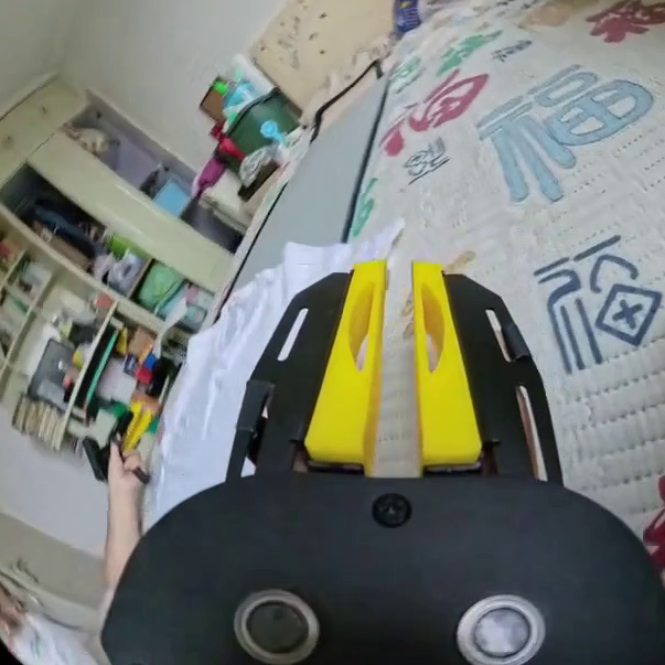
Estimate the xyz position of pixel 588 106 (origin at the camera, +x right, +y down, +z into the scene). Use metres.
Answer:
(0.279, -0.242, 0.202)

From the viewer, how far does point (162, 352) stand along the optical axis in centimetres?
273.2

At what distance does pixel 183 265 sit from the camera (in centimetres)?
334.3

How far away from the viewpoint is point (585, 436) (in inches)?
5.70

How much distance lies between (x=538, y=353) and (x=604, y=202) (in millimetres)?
143

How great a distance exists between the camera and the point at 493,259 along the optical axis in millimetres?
251

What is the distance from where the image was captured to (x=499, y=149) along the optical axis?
29.7cm

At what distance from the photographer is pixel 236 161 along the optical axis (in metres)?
2.584

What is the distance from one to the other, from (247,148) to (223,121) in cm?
42.8

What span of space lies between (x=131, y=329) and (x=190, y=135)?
2.227m

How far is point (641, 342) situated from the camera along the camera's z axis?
0.428ft

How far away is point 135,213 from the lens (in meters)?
3.017

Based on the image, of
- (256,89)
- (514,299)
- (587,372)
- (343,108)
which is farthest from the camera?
(256,89)

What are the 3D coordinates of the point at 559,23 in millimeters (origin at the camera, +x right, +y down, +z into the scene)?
(409, -569, 277)

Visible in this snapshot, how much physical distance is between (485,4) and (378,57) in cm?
97.6

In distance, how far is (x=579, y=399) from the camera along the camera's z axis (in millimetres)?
155

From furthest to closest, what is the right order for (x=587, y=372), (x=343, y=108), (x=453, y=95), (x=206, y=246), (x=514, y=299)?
(x=206, y=246) > (x=343, y=108) > (x=453, y=95) > (x=514, y=299) > (x=587, y=372)

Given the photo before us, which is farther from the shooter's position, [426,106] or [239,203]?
[239,203]

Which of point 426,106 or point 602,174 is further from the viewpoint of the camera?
point 426,106

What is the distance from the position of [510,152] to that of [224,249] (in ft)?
12.690

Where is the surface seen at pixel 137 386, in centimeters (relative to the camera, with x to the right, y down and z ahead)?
(-218.5, 67.1, 318.6)

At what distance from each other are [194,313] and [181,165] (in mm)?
1746

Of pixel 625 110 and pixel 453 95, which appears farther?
pixel 453 95
